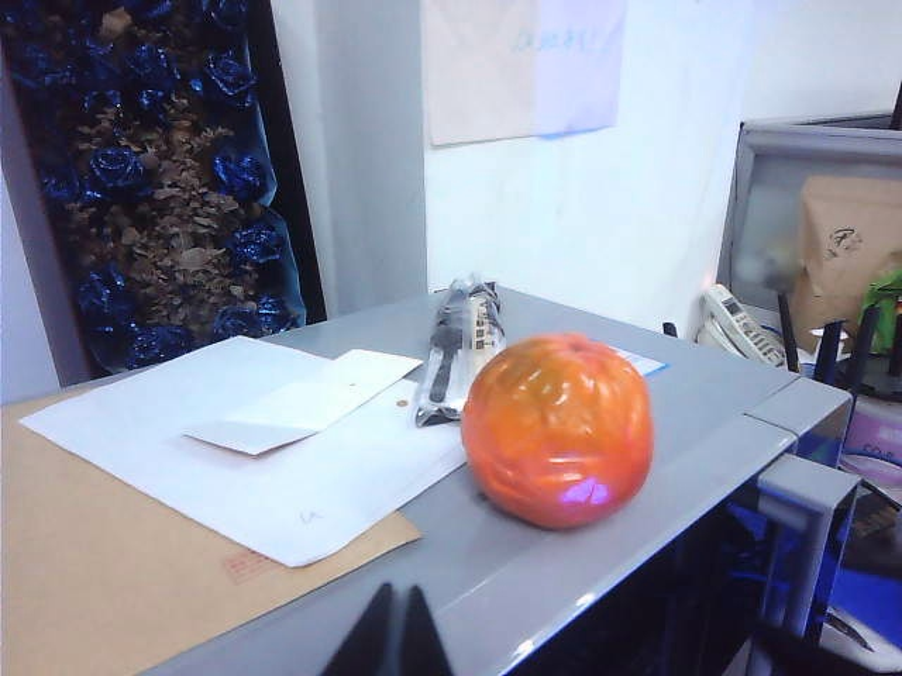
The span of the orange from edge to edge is 7.5 centimetres.
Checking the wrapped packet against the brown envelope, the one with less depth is the brown envelope.
